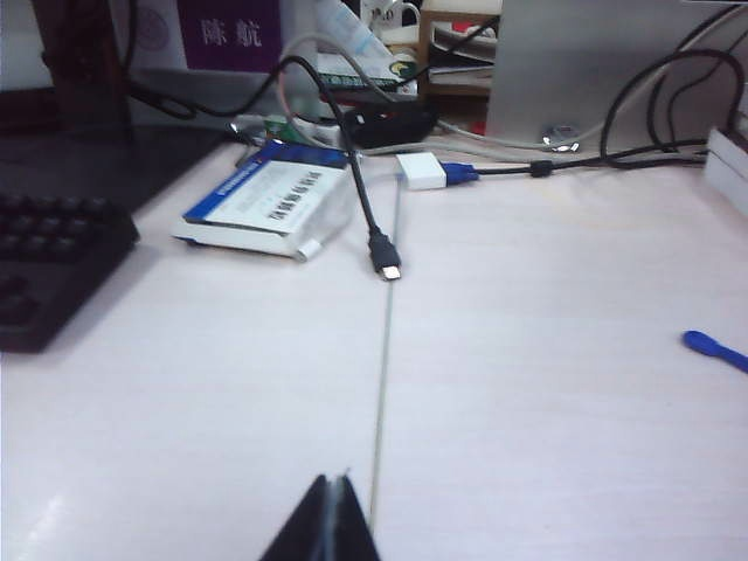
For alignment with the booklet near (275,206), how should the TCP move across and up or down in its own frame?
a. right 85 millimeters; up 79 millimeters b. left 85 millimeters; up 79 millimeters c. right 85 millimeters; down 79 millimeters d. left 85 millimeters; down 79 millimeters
d.
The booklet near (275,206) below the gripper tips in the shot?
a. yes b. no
b.
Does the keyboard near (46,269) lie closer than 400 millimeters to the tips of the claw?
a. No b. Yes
b.
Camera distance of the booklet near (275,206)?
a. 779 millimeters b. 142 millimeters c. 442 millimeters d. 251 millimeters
c.
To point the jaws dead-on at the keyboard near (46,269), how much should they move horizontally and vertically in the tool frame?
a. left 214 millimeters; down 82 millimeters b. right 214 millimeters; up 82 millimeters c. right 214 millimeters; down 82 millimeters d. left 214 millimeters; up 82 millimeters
a.
